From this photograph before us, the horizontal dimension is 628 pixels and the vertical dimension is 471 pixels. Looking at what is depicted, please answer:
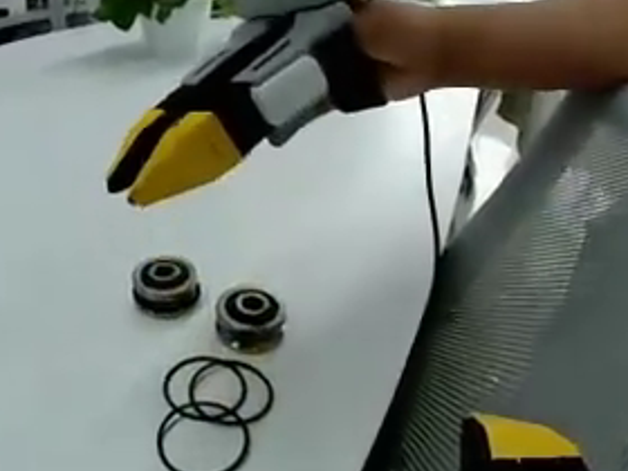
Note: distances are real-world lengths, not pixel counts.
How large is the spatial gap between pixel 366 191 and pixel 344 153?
90mm

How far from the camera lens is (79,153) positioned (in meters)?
0.466

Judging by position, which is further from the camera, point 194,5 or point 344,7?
point 194,5

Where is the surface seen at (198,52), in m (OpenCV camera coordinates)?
(-0.235, -0.384, 0.923)

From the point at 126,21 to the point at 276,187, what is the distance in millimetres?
631

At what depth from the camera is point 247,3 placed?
0.242 m

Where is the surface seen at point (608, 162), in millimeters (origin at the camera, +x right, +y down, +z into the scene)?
(188, -42, 255)

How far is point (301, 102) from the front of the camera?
0.680ft

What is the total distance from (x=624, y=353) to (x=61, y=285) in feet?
1.081

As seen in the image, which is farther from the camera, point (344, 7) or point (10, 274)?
point (10, 274)

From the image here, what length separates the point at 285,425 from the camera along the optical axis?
22.9 cm

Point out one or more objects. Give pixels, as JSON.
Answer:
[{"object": "rubber rings", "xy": [211, 389]}]

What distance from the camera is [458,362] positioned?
27.0 cm

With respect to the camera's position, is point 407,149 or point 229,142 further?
point 407,149

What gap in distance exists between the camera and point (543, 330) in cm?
23.3

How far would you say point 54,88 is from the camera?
66.4 cm

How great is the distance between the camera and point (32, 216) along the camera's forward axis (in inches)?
13.85

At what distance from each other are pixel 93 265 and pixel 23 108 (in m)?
0.422
